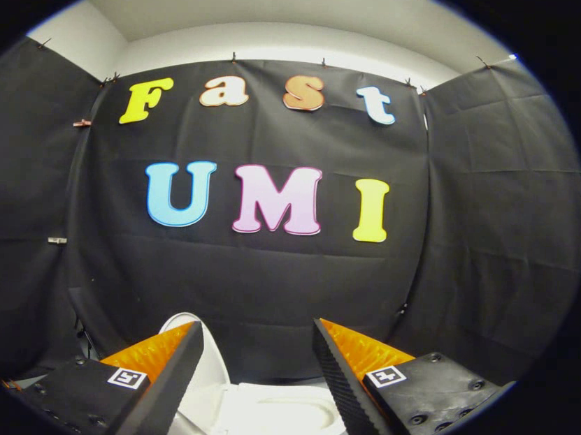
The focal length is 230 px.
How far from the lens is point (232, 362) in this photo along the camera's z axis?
85.6 cm

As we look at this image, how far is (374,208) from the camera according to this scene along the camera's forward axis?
96.8 centimetres

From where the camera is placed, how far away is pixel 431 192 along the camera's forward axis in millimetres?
996

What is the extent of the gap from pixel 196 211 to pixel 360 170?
735mm

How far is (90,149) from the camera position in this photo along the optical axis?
2.649 feet

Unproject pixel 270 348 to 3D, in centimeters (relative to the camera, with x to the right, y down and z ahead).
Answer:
(-7.3, 68.3, 87.9)

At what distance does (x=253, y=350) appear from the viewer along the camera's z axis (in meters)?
0.869

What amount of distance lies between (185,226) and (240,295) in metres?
0.397

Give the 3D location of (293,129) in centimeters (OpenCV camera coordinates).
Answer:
(2.2, -44.9, 95.2)

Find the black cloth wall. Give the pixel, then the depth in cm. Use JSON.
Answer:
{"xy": [255, 281], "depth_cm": 88.7}

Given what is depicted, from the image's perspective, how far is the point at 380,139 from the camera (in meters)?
0.993

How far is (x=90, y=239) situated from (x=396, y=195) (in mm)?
1486

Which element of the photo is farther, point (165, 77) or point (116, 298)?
point (165, 77)

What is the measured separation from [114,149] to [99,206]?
33.2 centimetres

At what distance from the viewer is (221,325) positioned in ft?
2.823

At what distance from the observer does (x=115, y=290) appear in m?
0.802

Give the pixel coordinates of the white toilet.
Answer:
(262, 417)

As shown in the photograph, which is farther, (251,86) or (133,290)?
(251,86)

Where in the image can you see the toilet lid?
(210, 366)
